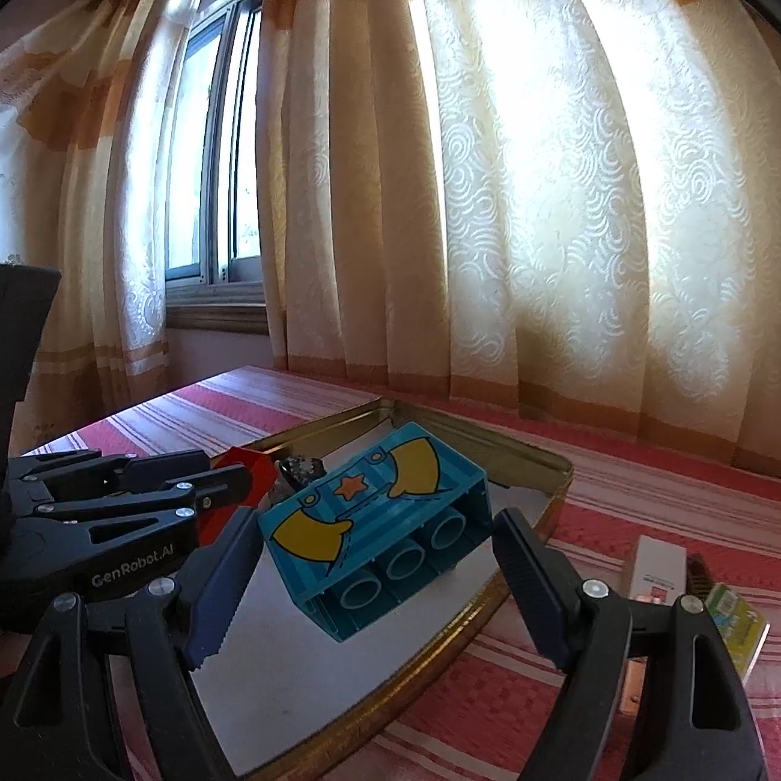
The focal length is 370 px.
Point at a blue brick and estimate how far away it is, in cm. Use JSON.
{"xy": [381, 522], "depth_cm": 9.7}
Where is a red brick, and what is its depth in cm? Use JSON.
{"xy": [261, 476], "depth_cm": 19.5}
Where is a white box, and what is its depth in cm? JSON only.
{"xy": [658, 570], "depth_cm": 16.4}
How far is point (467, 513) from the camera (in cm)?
11.1
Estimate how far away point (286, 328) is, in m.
0.606
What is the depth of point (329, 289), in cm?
51.2
